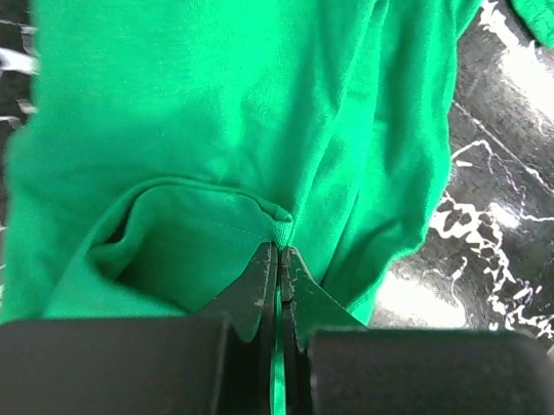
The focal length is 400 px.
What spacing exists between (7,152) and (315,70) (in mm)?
127

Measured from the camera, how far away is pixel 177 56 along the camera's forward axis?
0.498ft

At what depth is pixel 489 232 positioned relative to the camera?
25.6 cm

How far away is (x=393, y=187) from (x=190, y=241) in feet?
0.342

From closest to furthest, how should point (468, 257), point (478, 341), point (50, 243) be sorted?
point (478, 341) → point (50, 243) → point (468, 257)

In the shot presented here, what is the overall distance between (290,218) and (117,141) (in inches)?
2.97

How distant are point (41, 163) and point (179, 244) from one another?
2.37 inches

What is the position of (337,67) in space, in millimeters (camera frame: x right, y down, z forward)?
(24, -57, 161)

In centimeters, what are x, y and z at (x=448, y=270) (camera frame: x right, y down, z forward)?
(11.2, 4.1, 25.7)

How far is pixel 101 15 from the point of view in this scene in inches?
5.60

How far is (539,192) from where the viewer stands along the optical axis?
256 millimetres

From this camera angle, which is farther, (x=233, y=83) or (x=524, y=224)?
(x=524, y=224)

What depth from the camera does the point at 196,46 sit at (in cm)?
15.2

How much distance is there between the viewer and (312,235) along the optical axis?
19.4 centimetres

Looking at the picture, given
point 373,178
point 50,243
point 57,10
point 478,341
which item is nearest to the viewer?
point 478,341

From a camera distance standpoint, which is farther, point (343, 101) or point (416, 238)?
point (416, 238)

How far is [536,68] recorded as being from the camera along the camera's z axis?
21.8 centimetres

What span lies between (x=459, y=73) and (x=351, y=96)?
0.072 m

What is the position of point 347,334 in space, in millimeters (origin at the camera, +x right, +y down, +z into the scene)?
(6, 10, 33)

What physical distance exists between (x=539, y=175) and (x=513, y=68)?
0.077 meters

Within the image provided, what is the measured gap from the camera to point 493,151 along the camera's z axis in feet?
0.759

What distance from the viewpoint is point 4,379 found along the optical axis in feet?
0.101

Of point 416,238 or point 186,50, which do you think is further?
point 416,238
